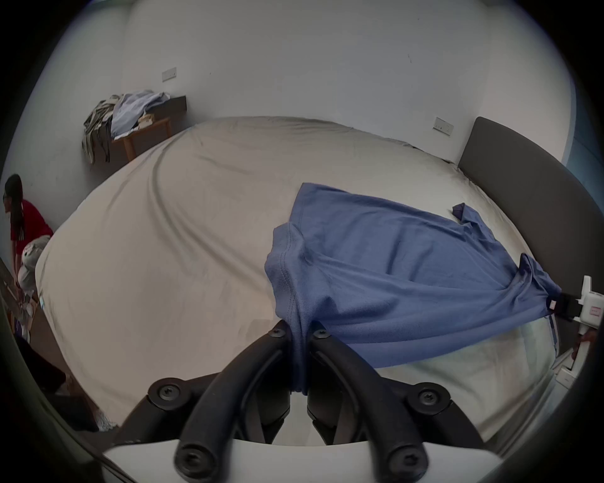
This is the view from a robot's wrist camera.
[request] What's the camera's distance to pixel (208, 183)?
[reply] Approx. 36.5 centimeters.
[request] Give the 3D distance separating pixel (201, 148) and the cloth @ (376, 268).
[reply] Approx. 68.7 centimeters.
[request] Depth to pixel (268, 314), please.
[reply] Approx. 19.2 centimeters.
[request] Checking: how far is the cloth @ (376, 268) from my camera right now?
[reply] Approx. 22.7 centimeters.
